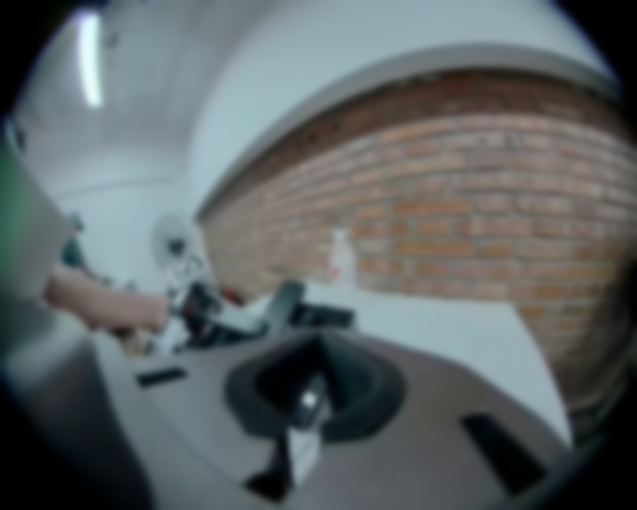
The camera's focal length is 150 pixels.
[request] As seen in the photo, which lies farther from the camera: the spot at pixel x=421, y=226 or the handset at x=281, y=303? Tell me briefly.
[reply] Farther: the spot at pixel x=421, y=226
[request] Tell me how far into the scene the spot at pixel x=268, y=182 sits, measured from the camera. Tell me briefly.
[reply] Close to 77.9 centimetres.
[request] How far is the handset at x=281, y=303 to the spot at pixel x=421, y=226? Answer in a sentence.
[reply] That's roughly 42.2 centimetres.
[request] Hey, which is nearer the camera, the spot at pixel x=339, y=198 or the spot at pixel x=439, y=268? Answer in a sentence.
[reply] It looks like the spot at pixel x=439, y=268 is nearer.
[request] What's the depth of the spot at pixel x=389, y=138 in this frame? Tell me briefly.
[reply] 37.8 centimetres.
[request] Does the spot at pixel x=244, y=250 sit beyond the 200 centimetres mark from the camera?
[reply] Nope
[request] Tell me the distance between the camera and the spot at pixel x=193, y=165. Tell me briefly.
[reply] 150.6 centimetres from the camera.
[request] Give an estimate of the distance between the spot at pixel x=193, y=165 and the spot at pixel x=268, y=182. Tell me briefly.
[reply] Close to 178.3 centimetres.
